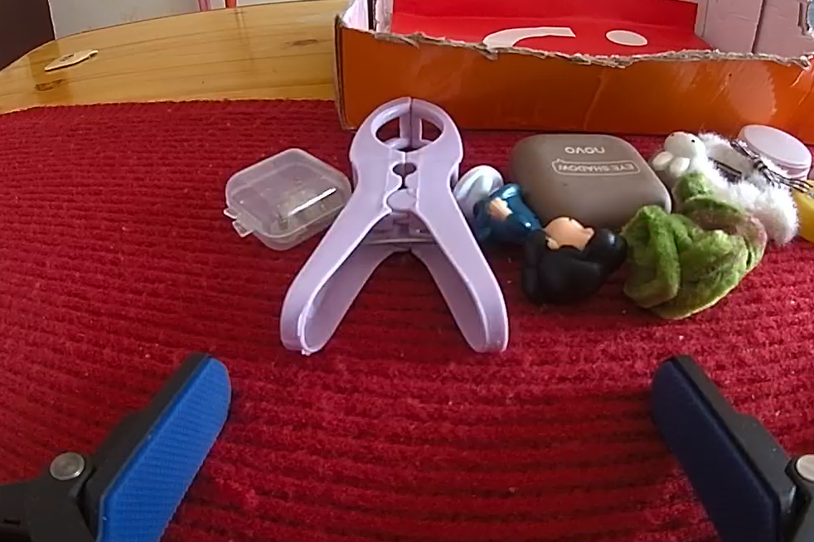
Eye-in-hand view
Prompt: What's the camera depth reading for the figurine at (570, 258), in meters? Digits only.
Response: 0.124

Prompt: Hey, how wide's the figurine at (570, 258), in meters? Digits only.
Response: 0.026

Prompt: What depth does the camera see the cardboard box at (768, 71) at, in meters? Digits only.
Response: 0.179

